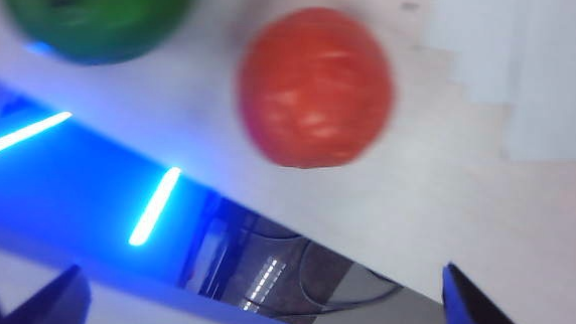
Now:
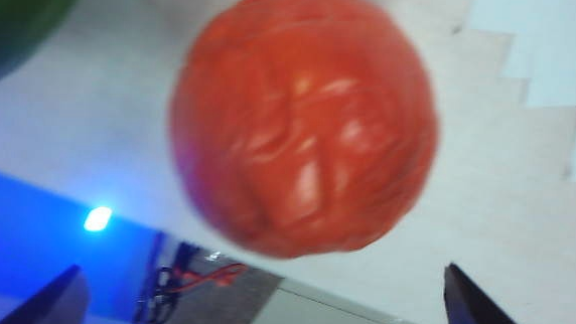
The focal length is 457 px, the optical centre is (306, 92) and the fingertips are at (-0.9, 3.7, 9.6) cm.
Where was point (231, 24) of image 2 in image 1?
[276, 27]
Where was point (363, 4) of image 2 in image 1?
[351, 19]
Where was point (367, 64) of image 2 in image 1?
[348, 45]
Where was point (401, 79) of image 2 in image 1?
[368, 54]
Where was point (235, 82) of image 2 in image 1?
[276, 53]
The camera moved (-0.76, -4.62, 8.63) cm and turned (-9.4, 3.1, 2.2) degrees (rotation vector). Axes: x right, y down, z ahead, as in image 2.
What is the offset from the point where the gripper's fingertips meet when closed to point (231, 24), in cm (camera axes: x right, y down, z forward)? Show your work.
Match in image 1: (276, 27)
Lens distortion: small
Corrected for the turn = (276, 27) rotated by (9.4, -3.1, -2.2) degrees = (245, -51)
Disparity in y = -51 − 24 = -75 px
Pixels from centre = -51 − 92 = -143 px
Depth = (focal length × move down − pixels from centre × move ahead) / disparity = (457 × (-4.62) − (-143) × 8.63) / (-75) = (-2111.34 − (-1234.09)) / (-75) = -877.25 / (-75) = 11.7 cm
Right of the camera = (x − centre x) × depth / focal length = (231 − 306) × 11.7 / 457 = -1.9 cm
Down from the camera = (y − centre y) × depth / focal length = (24 − 92) × 11.7 / 457 = -1.7 cm
From the fingertips = (right, down, depth) − fingertips = (-1.9, -1.7, 11.7) − (-0.9, 3.7, 9.6) = (-1.0, -5.4, 2.1) cm
Between the fingers? no
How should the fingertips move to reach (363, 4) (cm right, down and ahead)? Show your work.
Match in image 1: (351, 19)
Lens distortion: small
Corrected for the turn = (351, 19) rotated by (9.4, -3.1, -2.2) degrees = (323, -62)
Disparity in y = -62 − 4 = -66 px
Pixels from centre = -62 − 92 = -154 px
Depth = (focal length × move down − pixels from centre × move ahead) / disparity = (457 × (-4.62) − (-154) × 8.63) / (-66) = (-2111.34 − (-1329.02)) / (-66) = -782.32 / (-66) = 11.9 cm
Right of the camera = (x − centre x) × depth / focal length = (363 − 306) × 11.9 / 457 = 1.5 cm
Down from the camera = (y − centre y) × depth / focal length = (4 − 92) × 11.9 / 457 = -2.3 cm
From the fingertips = (right, down, depth) − fingertips = (1.5, -2.3, 11.9) − (-0.9, 3.7, 9.6) = (2.4, -6.0, 2.3) cm
Between the fingers? no
